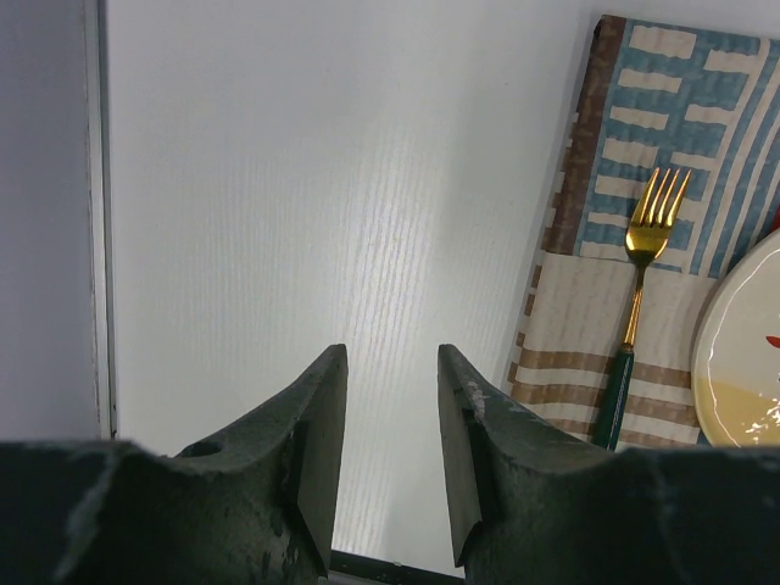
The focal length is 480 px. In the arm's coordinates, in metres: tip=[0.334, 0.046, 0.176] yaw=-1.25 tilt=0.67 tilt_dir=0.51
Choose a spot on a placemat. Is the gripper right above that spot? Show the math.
Placemat: pixel (675, 96)
Spot straight below the gripper: (430, 264)
Error right in the picture ≈ 0.133 m
Error up in the picture ≈ 0.097 m
Picture right, in the arm's axes = (cos(yaw), sin(yaw)) = (cos(-1.25), sin(-1.25)) = (0.315, -0.949)
Picture up, in the arm's axes = (-sin(yaw), cos(yaw)) = (0.949, 0.315)
Move = error right × picture right + error up × picture up = 0.133 × (0.315, -0.949) + 0.097 × (0.949, 0.315) = (0.134, -0.096) m
Goal = tip + move = (0.334, 0.046) + (0.134, -0.096) = (0.468, -0.050) m
Length of the move = √(0.134² + (-0.096)²) = 0.165 m
Lined up (within 0.02 m)? 0.165 ≥ 0.02, so no
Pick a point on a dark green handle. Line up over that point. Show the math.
Dark green handle: pixel (616, 395)
Spot straight below the gripper: (430, 264)
Error right in the picture ≈ 0.120 m
Error up in the picture ≈ -0.081 m
Picture right, in the arm's axes = (cos(yaw), sin(yaw)) = (cos(-1.25), sin(-1.25)) = (0.315, -0.949)
Picture up, in the arm's axes = (-sin(yaw), cos(yaw)) = (0.949, 0.315)
Move = error right × picture right + error up × picture up = 0.120 × (0.315, -0.949) + (-0.081) × (0.949, 0.315) = (-0.039, -0.139) m
Goal = tip + move = (0.334, 0.046) + (-0.039, -0.139) = (0.295, -0.093) m
Length of the move = √((-0.039)² + (-0.139)²) = 0.144 m
Lined up before moving (within 0.02 m)? 0.144 ≥ 0.02, so no
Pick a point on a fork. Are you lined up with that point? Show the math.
Fork: pixel (656, 210)
Spot straight below the gripper: (430, 264)
Error right in the picture ≈ 0.132 m
Error up in the picture ≈ 0.036 m
Picture right, in the arm's axes = (cos(yaw), sin(yaw)) = (cos(-1.25), sin(-1.25)) = (0.315, -0.949)
Picture up, in the arm's axes = (-sin(yaw), cos(yaw)) = (0.949, 0.315)
Move = error right × picture right + error up × picture up = 0.132 × (0.315, -0.949) + 0.036 × (0.949, 0.315) = (0.076, -0.114) m
Goal = tip + move = (0.334, 0.046) + (0.076, -0.114) = (0.410, -0.068) m
Length of the move = √(0.076² + (-0.114)²) = 0.137 m
Lined up (within 0.02 m)? 0.137 ≥ 0.02, so no
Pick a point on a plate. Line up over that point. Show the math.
Plate: pixel (735, 372)
Spot straight below the gripper: (430, 264)
Error right in the picture ≈ 0.188 m
Error up in the picture ≈ -0.062 m
Picture right, in the arm's axes = (cos(yaw), sin(yaw)) = (cos(-1.25), sin(-1.25)) = (0.315, -0.949)
Picture up, in the arm's axes = (-sin(yaw), cos(yaw)) = (0.949, 0.315)
Move = error right × picture right + error up × picture up = 0.188 × (0.315, -0.949) + (-0.062) × (0.949, 0.315) = (0.000, -0.198) m
Goal = tip + move = (0.334, 0.046) + (0.000, -0.198) = (0.334, -0.152) m
Length of the move = √(0.000² + (-0.198)²) = 0.198 m
Lined up before moving (within 0.02 m)? 0.198 ≥ 0.02, so no
